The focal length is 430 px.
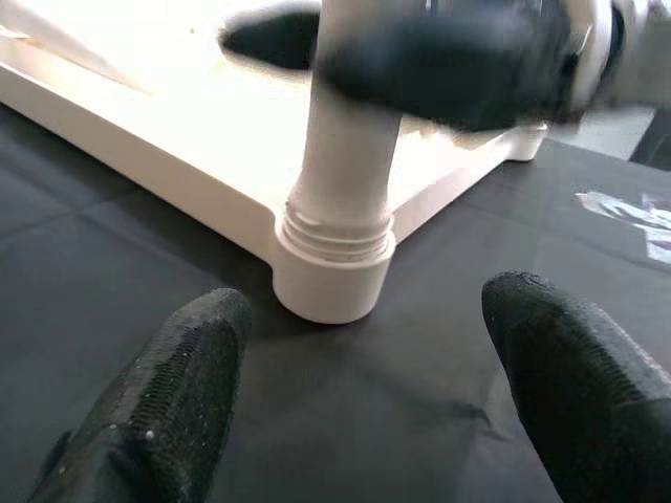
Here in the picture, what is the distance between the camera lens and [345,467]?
0.421 ft

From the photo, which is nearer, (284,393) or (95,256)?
(284,393)

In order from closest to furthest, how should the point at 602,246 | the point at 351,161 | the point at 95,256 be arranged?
1. the point at 351,161
2. the point at 95,256
3. the point at 602,246

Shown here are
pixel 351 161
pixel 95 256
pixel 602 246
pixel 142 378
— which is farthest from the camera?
pixel 602 246

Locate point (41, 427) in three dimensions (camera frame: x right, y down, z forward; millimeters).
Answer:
(-87, 51, 123)

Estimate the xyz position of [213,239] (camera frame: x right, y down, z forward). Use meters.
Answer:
(-0.063, -0.006, 0.215)

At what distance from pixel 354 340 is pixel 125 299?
0.10 m

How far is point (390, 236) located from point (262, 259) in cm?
6.4

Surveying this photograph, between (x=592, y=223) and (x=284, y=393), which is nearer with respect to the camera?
(x=284, y=393)

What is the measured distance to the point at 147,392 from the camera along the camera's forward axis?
6.0 centimetres

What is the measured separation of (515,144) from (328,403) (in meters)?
0.35

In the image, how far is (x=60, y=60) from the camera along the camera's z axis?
0.33 metres

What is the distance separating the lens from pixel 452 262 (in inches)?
9.66

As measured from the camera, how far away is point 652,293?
261 mm

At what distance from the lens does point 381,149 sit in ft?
0.46

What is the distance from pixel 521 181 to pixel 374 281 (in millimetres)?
277

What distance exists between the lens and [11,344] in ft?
0.48

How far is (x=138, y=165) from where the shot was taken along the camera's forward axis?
0.765 feet

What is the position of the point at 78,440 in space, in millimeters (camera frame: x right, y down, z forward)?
(-34, 25, 56)

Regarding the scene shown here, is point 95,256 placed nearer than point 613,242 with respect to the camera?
Yes

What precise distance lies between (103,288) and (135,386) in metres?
0.13

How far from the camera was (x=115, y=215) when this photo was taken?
218 millimetres

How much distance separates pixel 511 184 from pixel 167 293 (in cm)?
31.2
